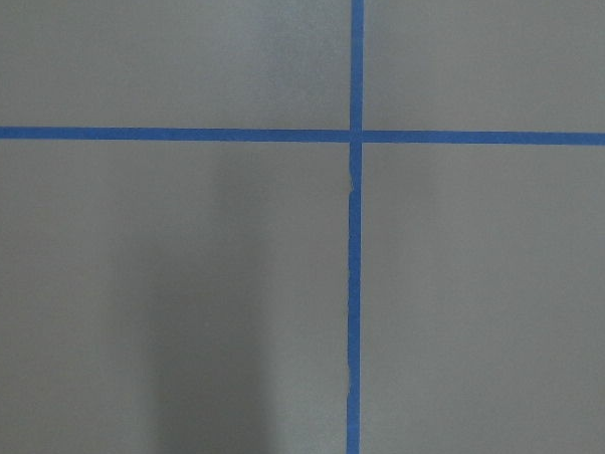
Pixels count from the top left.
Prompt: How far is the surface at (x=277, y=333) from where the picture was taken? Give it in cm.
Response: 36.3 centimetres

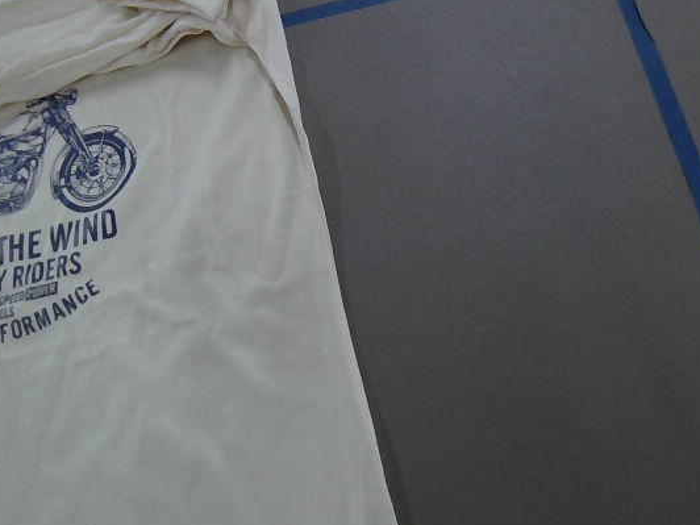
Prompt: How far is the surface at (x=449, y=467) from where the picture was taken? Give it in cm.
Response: 26.0 centimetres

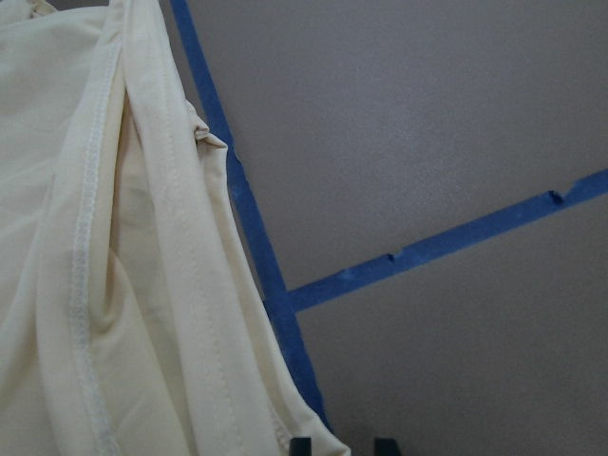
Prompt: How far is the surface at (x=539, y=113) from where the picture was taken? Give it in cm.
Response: 20.6 centimetres

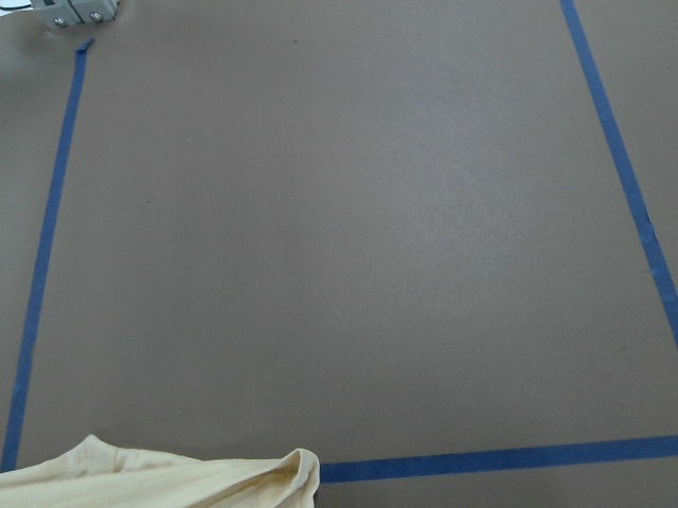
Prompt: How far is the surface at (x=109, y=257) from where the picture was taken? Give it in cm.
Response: 33.6 centimetres

